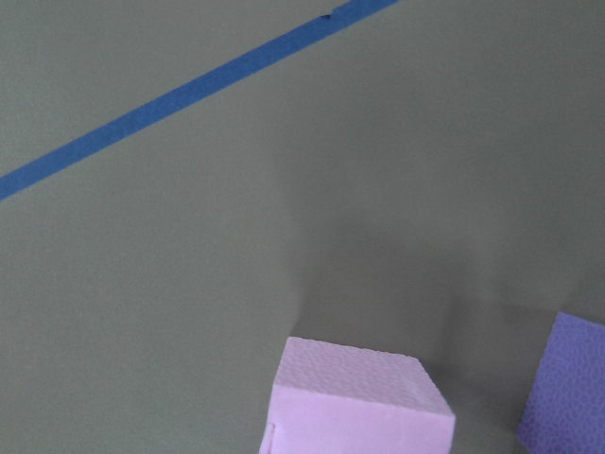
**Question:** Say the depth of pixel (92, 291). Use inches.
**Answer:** 8.3 inches from the camera.

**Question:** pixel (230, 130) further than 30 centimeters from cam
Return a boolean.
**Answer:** false

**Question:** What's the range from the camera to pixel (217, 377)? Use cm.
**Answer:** Close to 20.8 centimeters.

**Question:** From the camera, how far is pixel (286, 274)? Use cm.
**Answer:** It's roughly 20.5 centimeters from the lens.

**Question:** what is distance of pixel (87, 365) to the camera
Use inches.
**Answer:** That's 8.3 inches.

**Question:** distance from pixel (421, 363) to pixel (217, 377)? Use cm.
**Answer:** That's roughly 9.5 centimeters.

